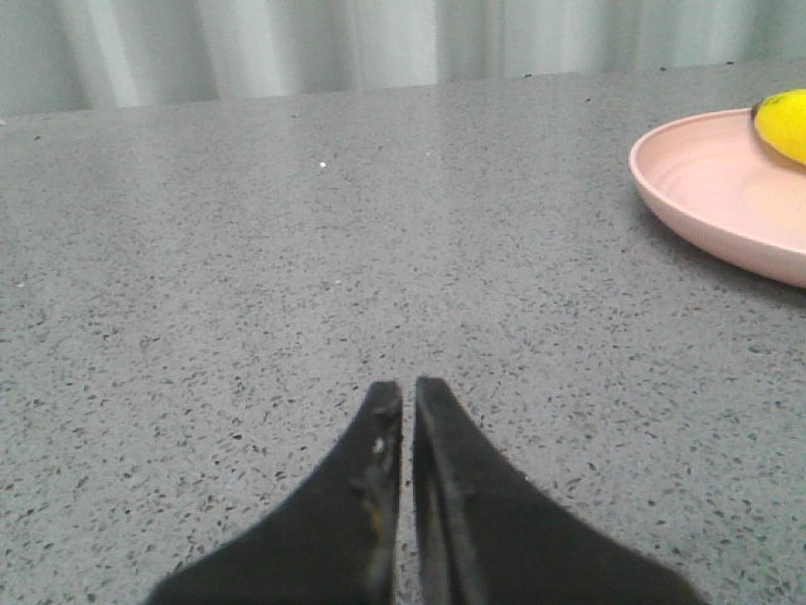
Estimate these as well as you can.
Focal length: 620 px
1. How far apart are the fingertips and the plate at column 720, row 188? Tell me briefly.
About 29.4 centimetres from the plate.
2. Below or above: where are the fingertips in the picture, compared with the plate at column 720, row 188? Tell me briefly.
The fingertips appear below the plate at column 720, row 188 in the picture.
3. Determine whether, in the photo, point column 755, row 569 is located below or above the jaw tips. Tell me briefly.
Point column 755, row 569 appears below the jaw tips in the photo.
